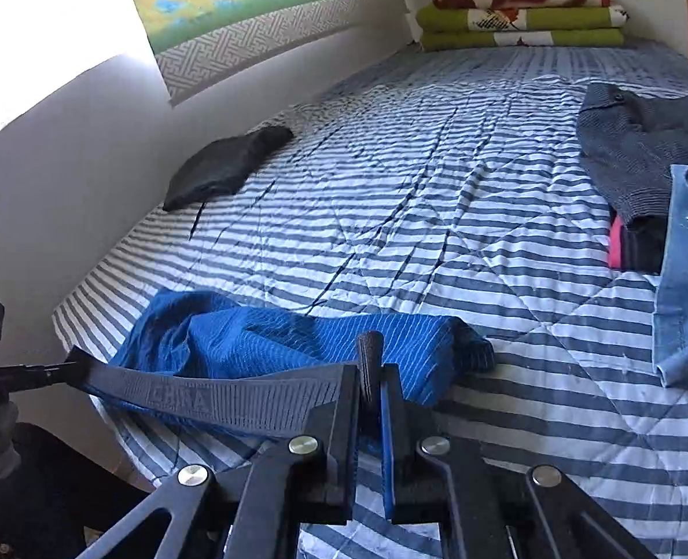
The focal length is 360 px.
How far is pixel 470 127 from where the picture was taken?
49.8 centimetres

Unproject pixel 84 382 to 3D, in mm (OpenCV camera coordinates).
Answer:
(-237, 91, 252)

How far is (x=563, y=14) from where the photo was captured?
833mm

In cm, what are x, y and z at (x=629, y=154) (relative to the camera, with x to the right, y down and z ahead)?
(29.6, -13.3, 26.8)

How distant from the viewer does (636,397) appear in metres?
0.152

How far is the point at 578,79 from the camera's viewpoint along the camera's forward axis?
0.554 m

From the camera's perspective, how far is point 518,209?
0.318 metres

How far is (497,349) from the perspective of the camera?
222 millimetres

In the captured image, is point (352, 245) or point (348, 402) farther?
point (352, 245)

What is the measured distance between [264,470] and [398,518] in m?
0.029

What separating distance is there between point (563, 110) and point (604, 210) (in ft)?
0.979

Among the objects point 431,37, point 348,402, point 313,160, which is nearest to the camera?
point 348,402

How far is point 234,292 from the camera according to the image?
385mm

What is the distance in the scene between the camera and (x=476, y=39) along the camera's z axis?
1106mm

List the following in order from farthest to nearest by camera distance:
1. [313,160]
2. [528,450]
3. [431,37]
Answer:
[431,37] > [313,160] > [528,450]

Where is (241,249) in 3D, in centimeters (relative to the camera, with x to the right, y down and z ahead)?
(-13.4, -3.9, 45.3)

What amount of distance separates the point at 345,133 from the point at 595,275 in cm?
54.9

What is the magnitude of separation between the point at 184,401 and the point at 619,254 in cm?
32.4

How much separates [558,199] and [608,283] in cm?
12.4

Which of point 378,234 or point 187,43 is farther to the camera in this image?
point 187,43

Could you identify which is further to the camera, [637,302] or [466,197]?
[466,197]

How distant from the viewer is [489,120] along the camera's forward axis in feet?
1.617

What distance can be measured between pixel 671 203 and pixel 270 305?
36.6cm
